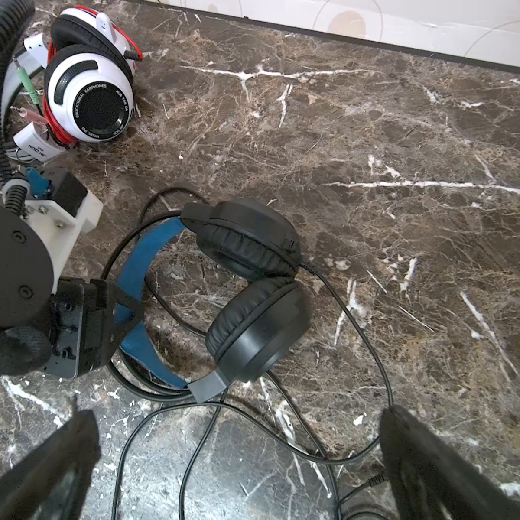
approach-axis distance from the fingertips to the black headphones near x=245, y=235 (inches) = 6.1
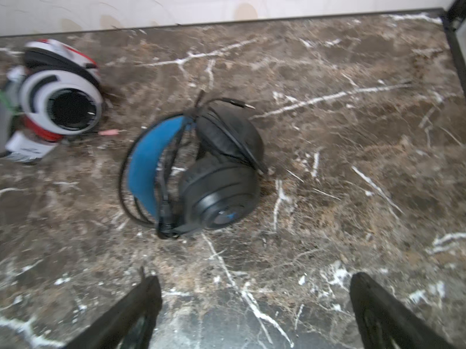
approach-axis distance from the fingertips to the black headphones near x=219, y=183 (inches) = 4.6
